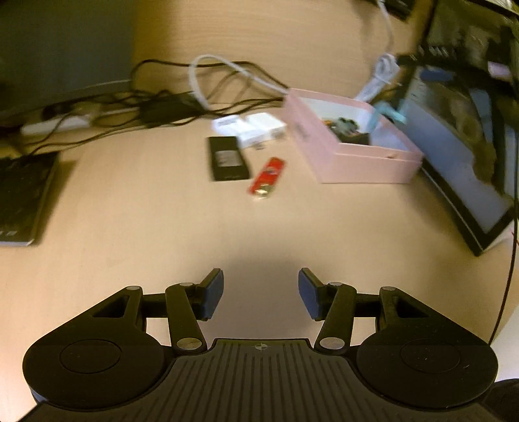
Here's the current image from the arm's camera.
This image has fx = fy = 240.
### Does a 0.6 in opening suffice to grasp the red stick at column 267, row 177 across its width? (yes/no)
No

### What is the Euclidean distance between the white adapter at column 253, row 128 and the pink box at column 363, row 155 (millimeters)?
Approximately 176 mm.

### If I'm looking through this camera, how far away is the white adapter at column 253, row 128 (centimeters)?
37.6 cm or so.

